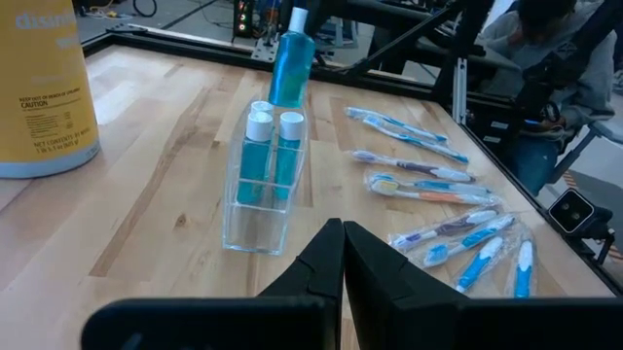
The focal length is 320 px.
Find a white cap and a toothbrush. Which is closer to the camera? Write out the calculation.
White cap: pixel (290, 120), depth ≈ 29.6 cm
Toothbrush: pixel (485, 256), depth ≈ 33.3 cm
Depths: 29.6 < 33.3
Answer: white cap
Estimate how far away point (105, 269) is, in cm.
24.5
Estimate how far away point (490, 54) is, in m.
1.05
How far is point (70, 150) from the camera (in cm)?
31.7
